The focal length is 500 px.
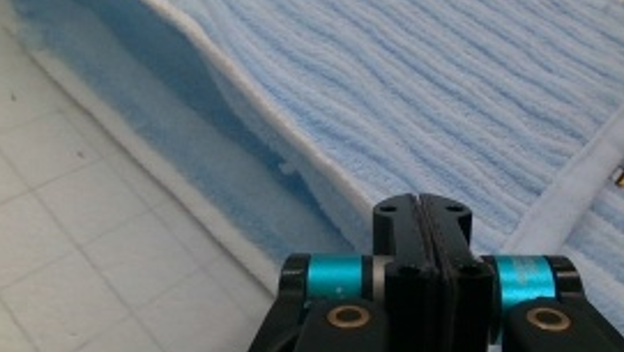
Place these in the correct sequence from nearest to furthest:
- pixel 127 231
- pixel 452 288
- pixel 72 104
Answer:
1. pixel 452 288
2. pixel 127 231
3. pixel 72 104

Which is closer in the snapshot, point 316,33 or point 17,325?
point 17,325

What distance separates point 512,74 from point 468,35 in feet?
0.101

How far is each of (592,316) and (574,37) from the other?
22.1 cm

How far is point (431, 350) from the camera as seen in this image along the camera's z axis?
8.0cm

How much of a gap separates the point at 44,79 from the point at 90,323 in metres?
0.090

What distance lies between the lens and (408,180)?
16.5 cm

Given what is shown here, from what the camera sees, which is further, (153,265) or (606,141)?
(606,141)

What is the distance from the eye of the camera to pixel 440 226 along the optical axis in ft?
0.303

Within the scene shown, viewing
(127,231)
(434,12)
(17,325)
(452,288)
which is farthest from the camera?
(434,12)

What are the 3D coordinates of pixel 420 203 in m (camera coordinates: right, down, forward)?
(0.025, 0.006, 0.113)

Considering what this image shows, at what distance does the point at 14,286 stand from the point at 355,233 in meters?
0.083

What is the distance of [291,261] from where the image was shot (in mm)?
89

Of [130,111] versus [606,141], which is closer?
[130,111]

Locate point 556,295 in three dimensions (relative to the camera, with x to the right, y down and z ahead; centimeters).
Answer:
(4.0, 2.0, 7.7)

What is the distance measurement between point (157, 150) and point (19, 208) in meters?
0.039

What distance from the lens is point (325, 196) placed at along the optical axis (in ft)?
0.461

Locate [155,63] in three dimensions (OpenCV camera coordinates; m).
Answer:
(-0.052, -0.038, 0.180)

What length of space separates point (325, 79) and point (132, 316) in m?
0.112

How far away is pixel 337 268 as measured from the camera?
0.280 feet

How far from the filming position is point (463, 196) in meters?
0.163

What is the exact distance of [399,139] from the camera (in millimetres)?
178

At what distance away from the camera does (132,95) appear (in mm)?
173
